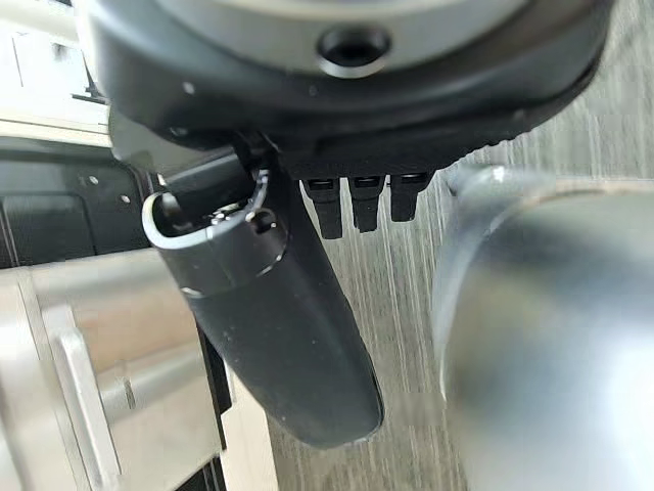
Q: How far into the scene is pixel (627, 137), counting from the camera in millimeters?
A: 491
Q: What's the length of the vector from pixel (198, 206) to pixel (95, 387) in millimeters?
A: 377
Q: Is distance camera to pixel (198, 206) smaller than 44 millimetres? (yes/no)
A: No
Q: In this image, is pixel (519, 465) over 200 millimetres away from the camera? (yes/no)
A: No
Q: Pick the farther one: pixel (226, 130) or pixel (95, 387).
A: pixel (95, 387)
